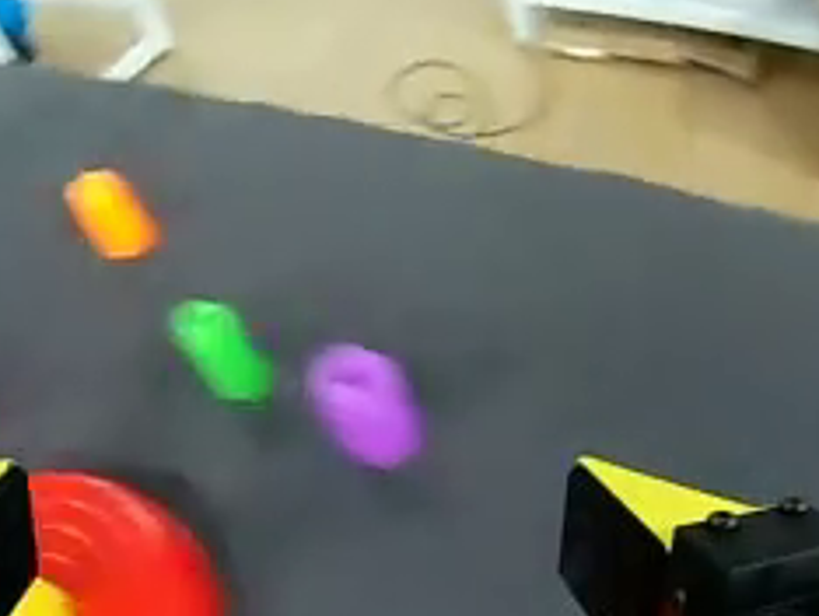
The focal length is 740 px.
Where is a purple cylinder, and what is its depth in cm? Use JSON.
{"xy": [358, 400], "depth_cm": 31.3}
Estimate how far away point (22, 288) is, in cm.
49.7
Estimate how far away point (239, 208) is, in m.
0.489
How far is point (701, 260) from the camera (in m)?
0.357
